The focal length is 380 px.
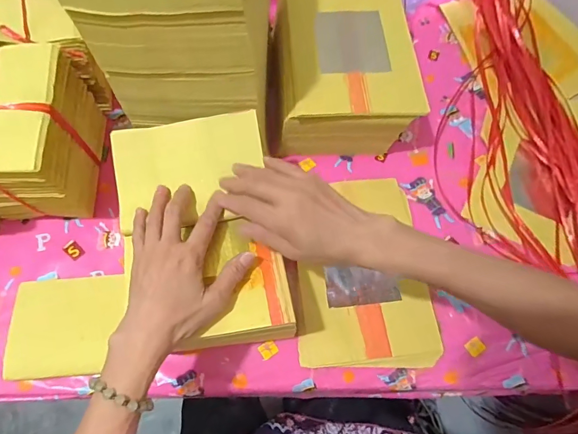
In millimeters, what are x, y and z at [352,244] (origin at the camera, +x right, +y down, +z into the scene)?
(55, 25, 344)

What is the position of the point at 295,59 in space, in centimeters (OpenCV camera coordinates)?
(0.6, -20.4, 50.4)

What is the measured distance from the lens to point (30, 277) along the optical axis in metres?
0.453

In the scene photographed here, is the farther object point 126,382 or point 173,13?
point 173,13

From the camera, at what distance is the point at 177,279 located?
0.329 m

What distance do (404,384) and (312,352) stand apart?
11.4 centimetres

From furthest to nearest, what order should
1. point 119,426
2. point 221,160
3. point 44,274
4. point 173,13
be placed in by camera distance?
1. point 44,274
2. point 221,160
3. point 173,13
4. point 119,426

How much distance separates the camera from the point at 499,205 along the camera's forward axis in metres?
0.542

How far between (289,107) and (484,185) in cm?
29.5

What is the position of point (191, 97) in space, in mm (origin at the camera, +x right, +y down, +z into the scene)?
(-112, -135, 426)

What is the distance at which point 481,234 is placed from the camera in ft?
1.740

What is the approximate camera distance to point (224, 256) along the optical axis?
0.386 metres

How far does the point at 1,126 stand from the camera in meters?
0.368

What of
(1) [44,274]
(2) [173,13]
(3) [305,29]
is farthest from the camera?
(3) [305,29]

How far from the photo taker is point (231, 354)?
0.450m

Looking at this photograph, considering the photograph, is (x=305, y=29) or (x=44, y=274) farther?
(x=305, y=29)

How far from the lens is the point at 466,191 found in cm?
54.9

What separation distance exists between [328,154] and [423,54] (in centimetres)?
25.2

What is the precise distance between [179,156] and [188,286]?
6.04 inches

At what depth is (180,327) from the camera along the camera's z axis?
1.043 feet

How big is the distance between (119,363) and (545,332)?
13.45 inches

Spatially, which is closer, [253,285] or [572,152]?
[253,285]

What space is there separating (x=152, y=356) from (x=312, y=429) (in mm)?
384
